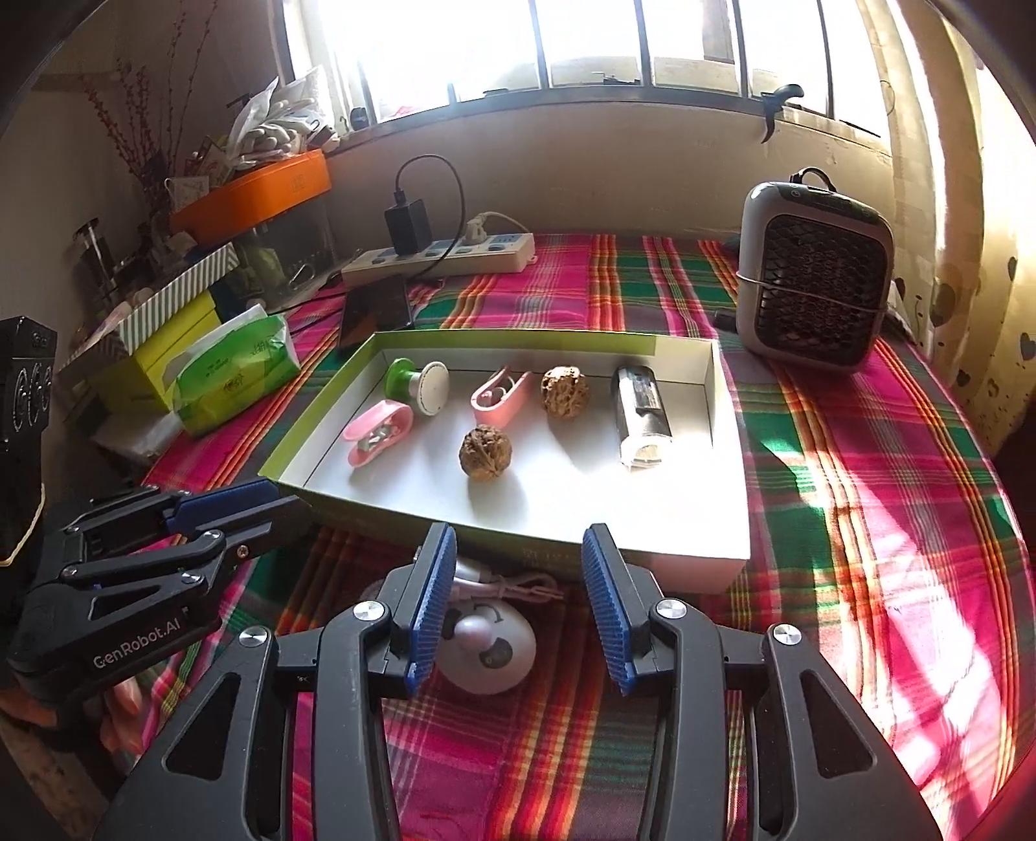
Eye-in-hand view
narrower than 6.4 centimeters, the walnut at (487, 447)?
Yes.
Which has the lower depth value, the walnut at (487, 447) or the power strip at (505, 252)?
The walnut.
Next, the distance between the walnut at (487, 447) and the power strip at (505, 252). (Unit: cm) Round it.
29 centimeters.
